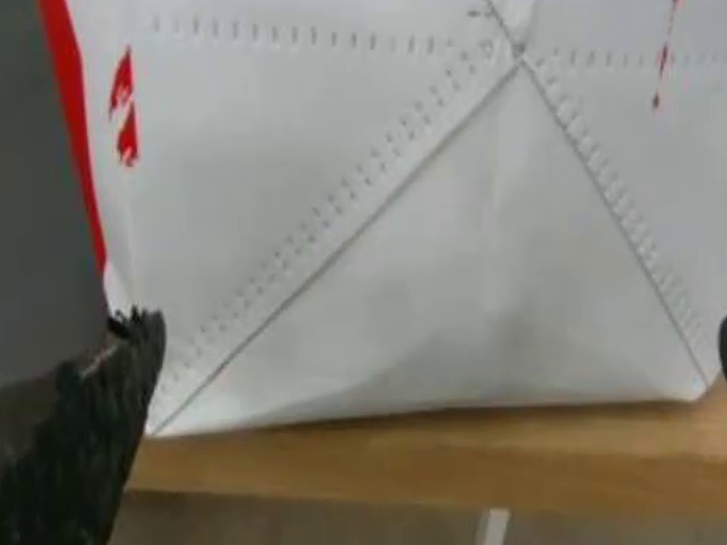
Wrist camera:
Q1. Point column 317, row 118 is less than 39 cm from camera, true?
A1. yes

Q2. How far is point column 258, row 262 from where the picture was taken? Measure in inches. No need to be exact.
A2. around 8 in

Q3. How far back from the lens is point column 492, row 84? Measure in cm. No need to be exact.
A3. around 19 cm

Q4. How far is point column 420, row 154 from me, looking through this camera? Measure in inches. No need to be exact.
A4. around 8 in

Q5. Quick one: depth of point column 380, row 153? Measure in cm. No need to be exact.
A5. around 19 cm

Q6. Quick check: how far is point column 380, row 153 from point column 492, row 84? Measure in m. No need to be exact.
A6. around 0.03 m

